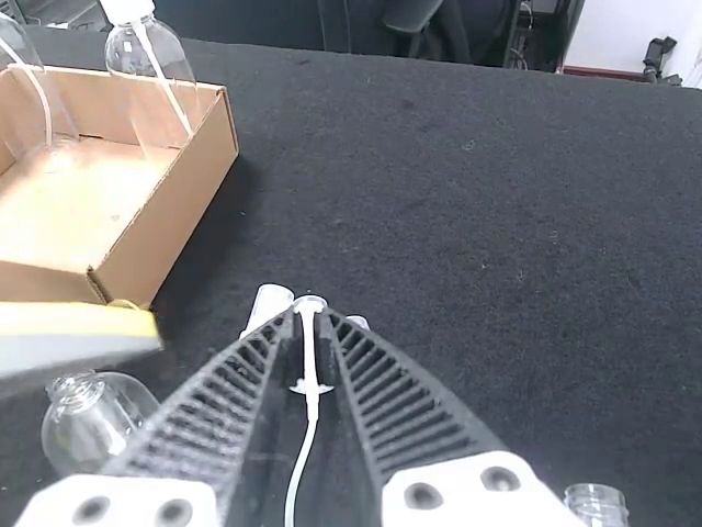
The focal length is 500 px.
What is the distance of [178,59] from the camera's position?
274 millimetres

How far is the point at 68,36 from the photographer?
46.7 cm

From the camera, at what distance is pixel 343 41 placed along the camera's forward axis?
56.9cm

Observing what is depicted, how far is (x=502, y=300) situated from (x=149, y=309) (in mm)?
180

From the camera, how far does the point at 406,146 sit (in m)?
0.33

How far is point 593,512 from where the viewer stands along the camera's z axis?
159 millimetres

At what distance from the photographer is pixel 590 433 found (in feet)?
0.67

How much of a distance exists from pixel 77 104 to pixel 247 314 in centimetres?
20.3

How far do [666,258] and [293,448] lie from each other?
0.703ft

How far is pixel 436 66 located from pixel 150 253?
0.27 metres

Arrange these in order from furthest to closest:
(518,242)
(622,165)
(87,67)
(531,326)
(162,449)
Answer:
(87,67), (622,165), (518,242), (531,326), (162,449)

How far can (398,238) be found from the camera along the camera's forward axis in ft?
0.92

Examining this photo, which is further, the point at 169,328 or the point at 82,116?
the point at 82,116

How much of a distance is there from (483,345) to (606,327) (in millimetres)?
60

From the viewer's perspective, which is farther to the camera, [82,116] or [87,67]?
[87,67]

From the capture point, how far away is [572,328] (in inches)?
9.35

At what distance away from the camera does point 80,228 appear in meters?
0.29

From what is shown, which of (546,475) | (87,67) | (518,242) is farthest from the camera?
(87,67)

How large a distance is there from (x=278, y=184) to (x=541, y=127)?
7.26 inches

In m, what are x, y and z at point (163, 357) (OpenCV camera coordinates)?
(-0.085, 0.047, 0.236)

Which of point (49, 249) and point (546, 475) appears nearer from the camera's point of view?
point (546, 475)

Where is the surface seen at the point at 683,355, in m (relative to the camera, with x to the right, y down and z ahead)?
(0.155, 0.044, 0.226)

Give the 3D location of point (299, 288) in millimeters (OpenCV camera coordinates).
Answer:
(-23, 16, 259)
